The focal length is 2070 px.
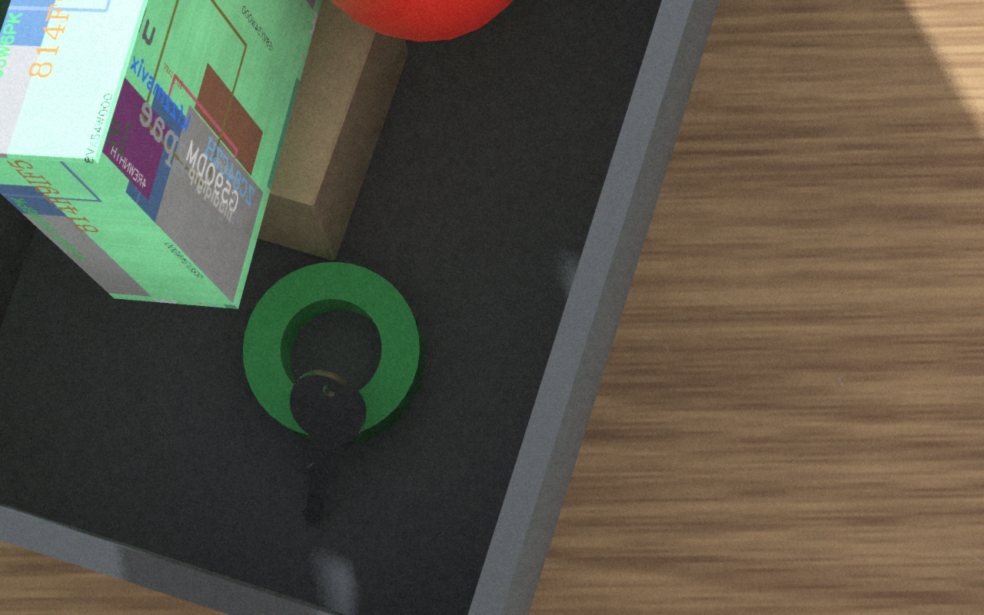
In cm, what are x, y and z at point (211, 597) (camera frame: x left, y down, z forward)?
(7.3, 7.5, 53.8)

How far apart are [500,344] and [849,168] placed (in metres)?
0.127

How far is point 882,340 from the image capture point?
2.161 feet

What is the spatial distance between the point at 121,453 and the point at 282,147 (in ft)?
0.398

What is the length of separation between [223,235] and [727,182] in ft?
0.618

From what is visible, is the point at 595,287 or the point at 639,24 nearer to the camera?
the point at 595,287

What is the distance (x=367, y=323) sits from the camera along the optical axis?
0.668 metres

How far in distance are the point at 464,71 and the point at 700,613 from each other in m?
0.191

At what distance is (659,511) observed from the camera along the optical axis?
0.654m

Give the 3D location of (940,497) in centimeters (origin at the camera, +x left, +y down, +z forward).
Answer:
(-14.0, 6.0, 64.9)

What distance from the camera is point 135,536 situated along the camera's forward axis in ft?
2.166

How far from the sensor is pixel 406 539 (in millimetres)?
654

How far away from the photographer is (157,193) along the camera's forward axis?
20.56 inches

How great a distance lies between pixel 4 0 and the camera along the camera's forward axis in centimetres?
59.8

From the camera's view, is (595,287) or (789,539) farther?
(789,539)

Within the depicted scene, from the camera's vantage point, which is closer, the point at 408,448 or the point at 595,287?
the point at 595,287

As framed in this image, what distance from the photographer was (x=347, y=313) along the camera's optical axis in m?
0.669

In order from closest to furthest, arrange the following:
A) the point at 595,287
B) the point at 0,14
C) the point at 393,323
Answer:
the point at 595,287
the point at 0,14
the point at 393,323

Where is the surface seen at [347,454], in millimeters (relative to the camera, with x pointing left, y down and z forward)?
(46, 47, 660)

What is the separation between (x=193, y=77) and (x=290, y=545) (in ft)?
0.597

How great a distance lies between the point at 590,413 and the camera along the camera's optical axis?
0.655 m

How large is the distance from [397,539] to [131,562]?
0.429ft

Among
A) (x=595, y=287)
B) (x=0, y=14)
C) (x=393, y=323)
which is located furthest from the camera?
(x=393, y=323)
